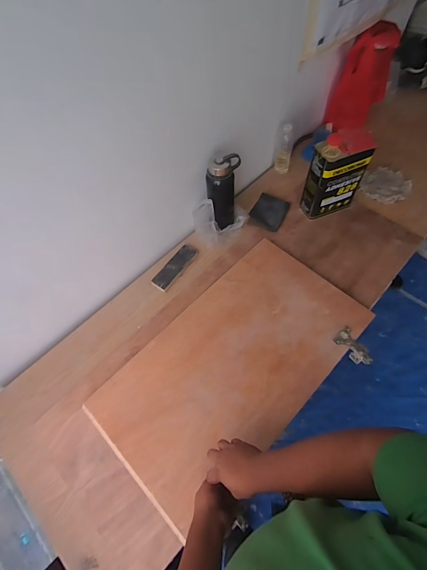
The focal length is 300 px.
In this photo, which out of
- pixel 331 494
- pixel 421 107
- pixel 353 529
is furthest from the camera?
pixel 421 107

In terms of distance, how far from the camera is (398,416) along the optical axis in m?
1.309

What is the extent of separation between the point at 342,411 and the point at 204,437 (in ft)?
2.909

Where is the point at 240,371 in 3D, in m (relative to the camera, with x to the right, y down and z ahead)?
(0.072, 0.227, 0.802)

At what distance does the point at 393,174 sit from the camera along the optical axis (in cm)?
111.5

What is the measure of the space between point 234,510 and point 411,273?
146.3cm

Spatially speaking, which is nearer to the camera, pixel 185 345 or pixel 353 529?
pixel 353 529

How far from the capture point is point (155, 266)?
3.287ft

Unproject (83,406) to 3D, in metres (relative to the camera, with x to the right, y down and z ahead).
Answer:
(-0.339, 0.316, 0.797)

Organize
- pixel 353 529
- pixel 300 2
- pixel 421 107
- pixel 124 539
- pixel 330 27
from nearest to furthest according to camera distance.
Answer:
pixel 353 529 < pixel 124 539 < pixel 300 2 < pixel 330 27 < pixel 421 107

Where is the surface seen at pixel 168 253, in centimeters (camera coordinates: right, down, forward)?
(-15.1, -10.8, 103.1)

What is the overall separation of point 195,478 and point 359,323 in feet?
1.885

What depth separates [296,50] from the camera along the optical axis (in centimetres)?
88.8

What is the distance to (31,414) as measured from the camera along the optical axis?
2.631 feet

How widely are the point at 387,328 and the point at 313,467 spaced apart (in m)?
1.254

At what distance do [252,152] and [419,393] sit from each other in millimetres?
1239

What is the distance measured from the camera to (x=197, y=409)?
76.8cm

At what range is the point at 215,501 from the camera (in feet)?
1.943

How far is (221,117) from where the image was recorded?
840mm

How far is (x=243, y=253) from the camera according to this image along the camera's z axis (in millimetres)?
995

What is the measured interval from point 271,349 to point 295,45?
0.869 meters

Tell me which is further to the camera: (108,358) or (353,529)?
(108,358)

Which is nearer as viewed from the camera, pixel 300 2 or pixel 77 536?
pixel 77 536
